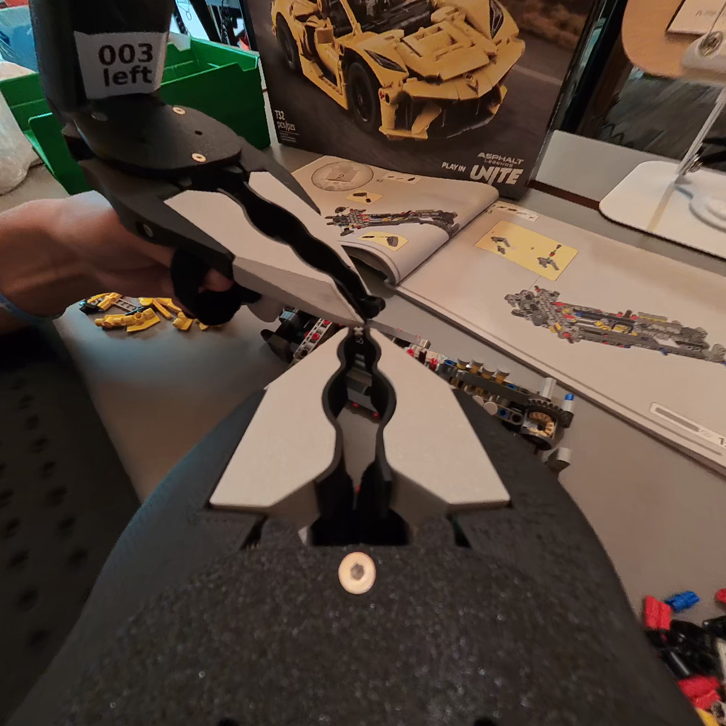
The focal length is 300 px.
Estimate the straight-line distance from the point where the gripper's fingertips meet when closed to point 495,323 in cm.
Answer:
15.3

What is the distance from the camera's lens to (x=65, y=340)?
27.5 cm

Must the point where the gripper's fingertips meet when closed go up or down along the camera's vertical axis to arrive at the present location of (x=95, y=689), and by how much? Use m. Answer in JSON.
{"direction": "down", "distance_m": 0.057}

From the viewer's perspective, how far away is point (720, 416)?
0.659 feet

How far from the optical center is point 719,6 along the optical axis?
21.6 cm

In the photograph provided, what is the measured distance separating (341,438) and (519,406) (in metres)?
0.157

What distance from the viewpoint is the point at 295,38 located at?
368mm

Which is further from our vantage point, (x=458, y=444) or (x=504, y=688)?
(x=458, y=444)

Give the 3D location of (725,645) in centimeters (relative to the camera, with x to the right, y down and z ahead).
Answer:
(16.3, 12.8, 13.7)

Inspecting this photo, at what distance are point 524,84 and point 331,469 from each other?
0.396 metres

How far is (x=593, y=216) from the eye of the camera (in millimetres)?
338

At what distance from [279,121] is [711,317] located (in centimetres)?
56.7

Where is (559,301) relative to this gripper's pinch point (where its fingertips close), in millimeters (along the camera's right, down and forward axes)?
(173, -38, 114)

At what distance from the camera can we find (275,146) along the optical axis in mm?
488

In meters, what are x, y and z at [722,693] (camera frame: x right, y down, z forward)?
(0.155, 0.142, 0.131)

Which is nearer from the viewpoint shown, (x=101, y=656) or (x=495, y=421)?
(x=101, y=656)

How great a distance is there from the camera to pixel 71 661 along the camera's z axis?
0.044m

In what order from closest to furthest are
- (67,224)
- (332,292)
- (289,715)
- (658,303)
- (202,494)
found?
(289,715), (202,494), (332,292), (67,224), (658,303)

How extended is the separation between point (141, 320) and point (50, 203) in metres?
0.111

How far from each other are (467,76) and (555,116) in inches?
3.84

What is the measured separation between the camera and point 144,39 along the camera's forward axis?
5.30 inches

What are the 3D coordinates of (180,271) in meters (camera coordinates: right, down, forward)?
(-0.090, -0.045, 0.151)

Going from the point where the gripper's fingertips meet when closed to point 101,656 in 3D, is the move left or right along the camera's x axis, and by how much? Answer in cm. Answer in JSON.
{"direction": "left", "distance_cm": 3.4}

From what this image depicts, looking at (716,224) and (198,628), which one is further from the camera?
(716,224)

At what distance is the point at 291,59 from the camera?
1.271 feet

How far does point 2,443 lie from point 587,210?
554mm

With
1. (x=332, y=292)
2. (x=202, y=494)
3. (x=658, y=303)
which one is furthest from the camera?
(x=658, y=303)
